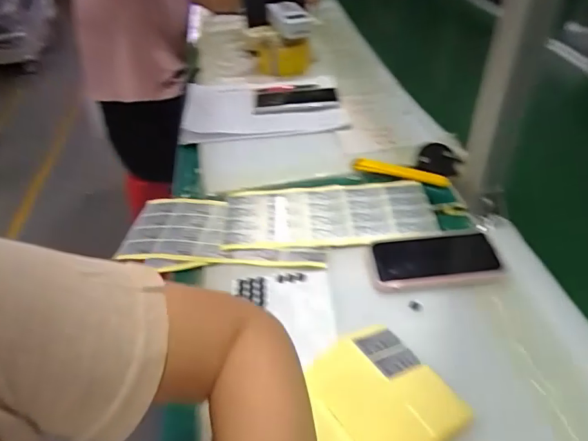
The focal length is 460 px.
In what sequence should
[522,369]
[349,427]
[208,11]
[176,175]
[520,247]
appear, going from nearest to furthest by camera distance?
1. [349,427]
2. [522,369]
3. [520,247]
4. [176,175]
5. [208,11]

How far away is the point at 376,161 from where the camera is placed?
68.7 centimetres

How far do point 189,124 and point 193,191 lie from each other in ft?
0.52

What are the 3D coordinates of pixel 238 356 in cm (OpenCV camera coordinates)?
(-3.7, 9.1, 30.6)

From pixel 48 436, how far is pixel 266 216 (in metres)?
0.41

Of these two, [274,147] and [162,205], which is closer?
[162,205]

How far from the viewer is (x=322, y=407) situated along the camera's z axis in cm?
39.7

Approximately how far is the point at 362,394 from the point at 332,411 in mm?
30

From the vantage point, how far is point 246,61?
1116 mm

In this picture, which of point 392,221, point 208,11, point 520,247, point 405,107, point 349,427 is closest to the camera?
point 349,427

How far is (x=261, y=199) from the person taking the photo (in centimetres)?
65.7

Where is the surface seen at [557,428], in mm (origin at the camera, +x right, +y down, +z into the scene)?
(221, 174, 384)

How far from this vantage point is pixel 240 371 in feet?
0.99

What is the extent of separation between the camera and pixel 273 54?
0.97 meters

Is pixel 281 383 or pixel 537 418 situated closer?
pixel 281 383

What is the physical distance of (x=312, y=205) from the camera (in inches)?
25.15

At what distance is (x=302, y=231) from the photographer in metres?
0.60

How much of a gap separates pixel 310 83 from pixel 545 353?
26.39 inches

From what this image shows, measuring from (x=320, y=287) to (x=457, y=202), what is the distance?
25.1 cm

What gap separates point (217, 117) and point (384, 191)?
351 millimetres

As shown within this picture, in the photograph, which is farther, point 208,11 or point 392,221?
point 208,11

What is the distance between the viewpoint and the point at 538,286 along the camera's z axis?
0.48 metres

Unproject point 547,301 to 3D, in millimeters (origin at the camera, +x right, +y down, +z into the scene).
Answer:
(256, 82, 462)
